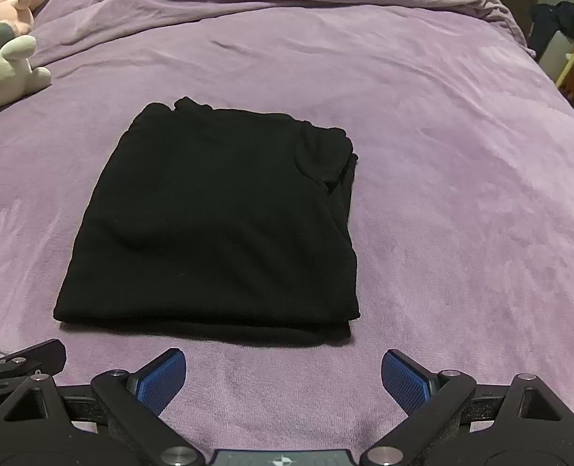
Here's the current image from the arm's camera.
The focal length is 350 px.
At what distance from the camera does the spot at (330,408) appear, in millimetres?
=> about 187 millimetres
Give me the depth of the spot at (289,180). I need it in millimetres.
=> about 267 millimetres
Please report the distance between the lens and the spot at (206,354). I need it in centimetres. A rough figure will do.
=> about 21 centimetres
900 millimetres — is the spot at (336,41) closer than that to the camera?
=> yes
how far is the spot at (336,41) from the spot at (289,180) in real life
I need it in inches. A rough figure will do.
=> about 17 inches
